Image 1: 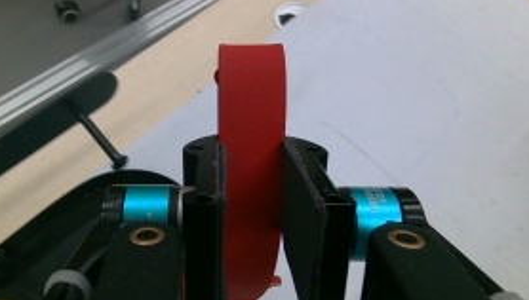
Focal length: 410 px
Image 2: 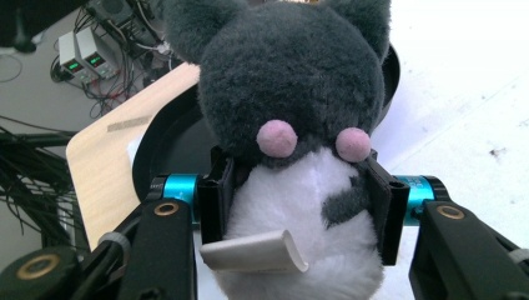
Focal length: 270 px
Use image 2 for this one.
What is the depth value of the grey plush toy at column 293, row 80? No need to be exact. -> ~8 centimeters.
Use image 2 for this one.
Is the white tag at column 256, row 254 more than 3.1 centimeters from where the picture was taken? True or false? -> True.
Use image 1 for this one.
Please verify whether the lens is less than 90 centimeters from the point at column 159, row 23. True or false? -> False.
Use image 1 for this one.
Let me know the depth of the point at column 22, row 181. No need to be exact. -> ~37 centimeters.
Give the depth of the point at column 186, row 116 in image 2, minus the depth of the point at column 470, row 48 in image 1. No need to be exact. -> -19 centimeters.
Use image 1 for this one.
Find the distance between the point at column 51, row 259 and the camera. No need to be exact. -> ~33 centimeters.
